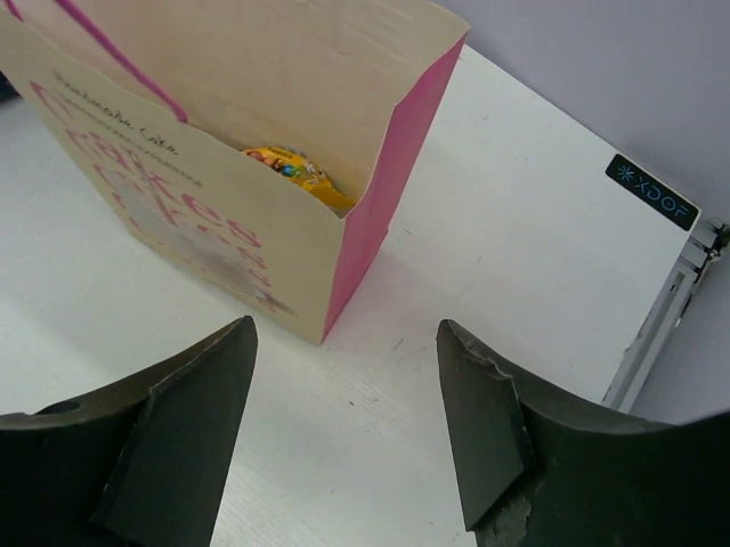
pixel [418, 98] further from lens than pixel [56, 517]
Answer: yes
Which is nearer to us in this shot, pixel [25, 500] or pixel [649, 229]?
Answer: pixel [25, 500]
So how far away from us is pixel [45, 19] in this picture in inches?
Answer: 8.5 inches
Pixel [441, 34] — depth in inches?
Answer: 7.6 inches
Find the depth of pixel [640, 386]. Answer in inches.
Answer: 17.4 inches
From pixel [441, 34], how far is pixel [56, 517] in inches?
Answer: 8.2 inches
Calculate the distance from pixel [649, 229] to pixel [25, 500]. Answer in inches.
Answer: 21.8 inches
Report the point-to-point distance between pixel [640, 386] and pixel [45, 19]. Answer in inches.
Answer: 21.3 inches
